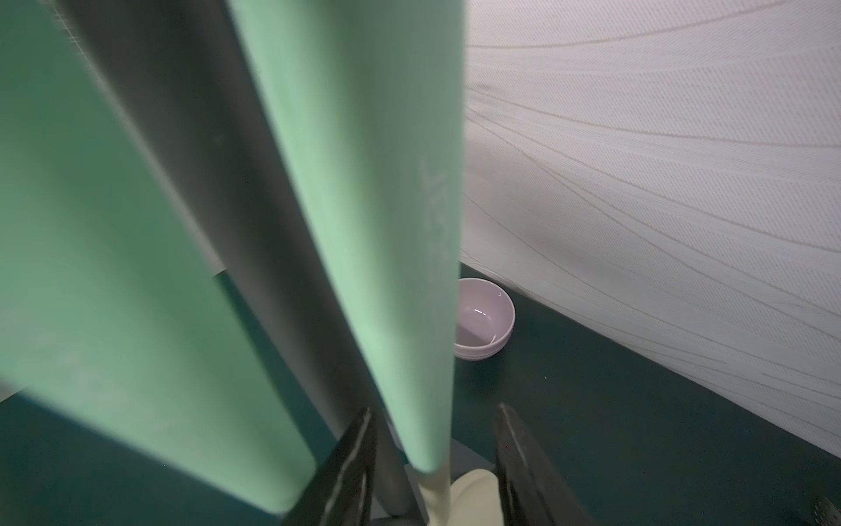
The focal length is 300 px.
### How much more must the gripper move forward for its fingers to be level with the lilac bowl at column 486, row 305 (cm)?
31.6 centimetres

### Lateral offset, tool tip to the lilac bowl (cm)?
right by 8.6 centimetres

